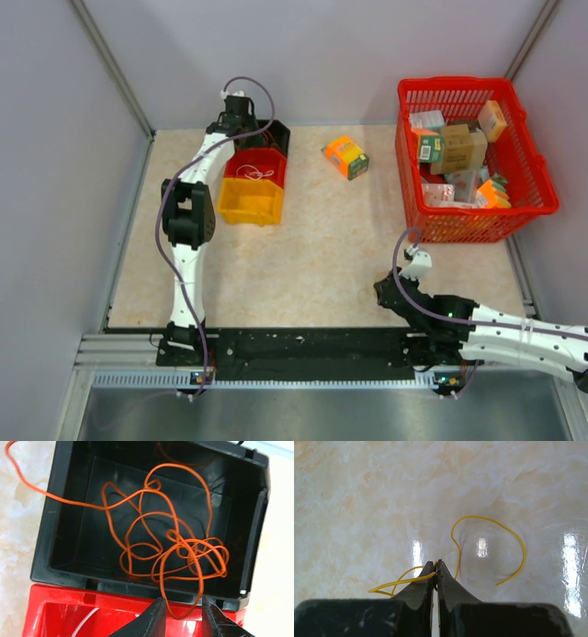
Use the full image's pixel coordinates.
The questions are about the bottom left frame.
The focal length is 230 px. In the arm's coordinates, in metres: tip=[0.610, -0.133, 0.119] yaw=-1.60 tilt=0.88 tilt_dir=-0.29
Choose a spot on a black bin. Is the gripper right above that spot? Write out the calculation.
Black bin: pixel (60, 525)
Where the gripper would land: (176, 599)
Error right in the image ~ -0.076 m
Error up in the image ~ 0.050 m
Image right, in the arm's axes = (cos(yaw), sin(yaw)) = (cos(-1.60), sin(-1.60)) = (-0.029, -1.000)
Image up, in the arm's axes = (-sin(yaw), cos(yaw)) = (1.000, -0.029)
Move = error right * image right + error up * image up = -0.076 * (-0.029, -1.000) + 0.050 * (1.000, -0.029) = (0.052, 0.075) m
New position = tip + move = (0.610, -0.133) + (0.052, 0.075) = (0.662, -0.058) m
Length of the move = sqrt(0.052**2 + 0.075**2) = 0.091 m
Lined up (within 0.02 m)? 0.091 >= 0.02, so no
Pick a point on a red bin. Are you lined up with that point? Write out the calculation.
Red bin: pixel (60, 620)
Where the gripper would land: (176, 599)
Error right in the image ~ -0.087 m
Error up in the image ~ -0.022 m
Image right, in the arm's axes = (cos(yaw), sin(yaw)) = (cos(-1.60), sin(-1.60)) = (-0.029, -1.000)
Image up, in the arm's axes = (-sin(yaw), cos(yaw)) = (1.000, -0.029)
Move = error right * image right + error up * image up = -0.087 * (-0.029, -1.000) + (-0.022) * (1.000, -0.029) = (-0.019, 0.088) m
New position = tip + move = (0.610, -0.133) + (-0.019, 0.088) = (0.591, -0.045) m
Length of the move = sqrt((-0.019)**2 + 0.088**2) = 0.090 m
Lined up (within 0.02 m)? 0.090 >= 0.02, so no
